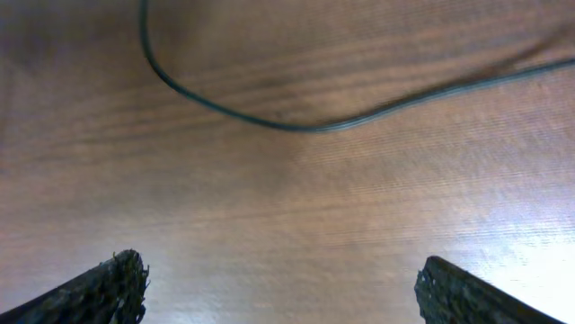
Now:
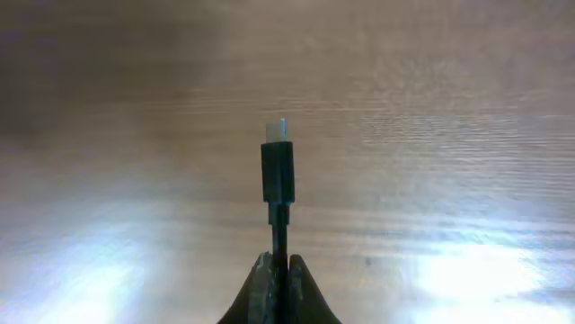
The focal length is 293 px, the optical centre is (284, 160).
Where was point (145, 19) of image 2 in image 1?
out of view
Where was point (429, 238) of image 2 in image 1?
[328, 71]
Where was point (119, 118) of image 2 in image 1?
[65, 30]
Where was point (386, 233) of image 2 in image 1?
[287, 76]
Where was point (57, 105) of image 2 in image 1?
[21, 32]
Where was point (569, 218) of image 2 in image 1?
[458, 15]
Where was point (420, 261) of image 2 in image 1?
[324, 98]
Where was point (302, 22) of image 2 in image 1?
out of view
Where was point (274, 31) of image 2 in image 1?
out of view
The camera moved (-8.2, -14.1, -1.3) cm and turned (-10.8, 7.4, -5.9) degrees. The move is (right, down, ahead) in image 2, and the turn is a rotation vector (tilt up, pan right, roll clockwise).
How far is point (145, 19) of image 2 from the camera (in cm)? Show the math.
Same point in image 1: out of view, so can't triangulate
Estimated depth ≈ 18.9 cm
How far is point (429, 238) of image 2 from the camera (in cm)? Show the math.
Same point in image 1: (328, 71)
Lens distortion: small
Corrected for the turn = (328, 71) rotated by (10.8, -7.4, 5.9) degrees = (304, 11)
Disparity in y = 11 − 238 = -227 px
Pixels from centre = 11 − 160 = -149 px
Depth = (focal length × move down − pixels from centre × move ahead) / disparity = (293 × (-14.1) − (-149) × (-1.3)) / (-227) = (-4131.3 − 193.7) / (-227) = -4325 / (-227) = 19.1 cm
